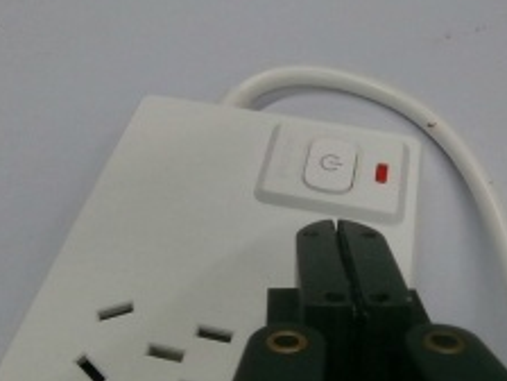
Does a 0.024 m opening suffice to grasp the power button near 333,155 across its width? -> yes
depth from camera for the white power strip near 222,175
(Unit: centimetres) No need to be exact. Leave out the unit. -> 13
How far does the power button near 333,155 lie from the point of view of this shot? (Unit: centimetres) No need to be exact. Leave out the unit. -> 13
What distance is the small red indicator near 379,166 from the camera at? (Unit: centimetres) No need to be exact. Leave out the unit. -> 13
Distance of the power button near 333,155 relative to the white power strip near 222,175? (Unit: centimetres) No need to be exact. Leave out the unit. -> 3
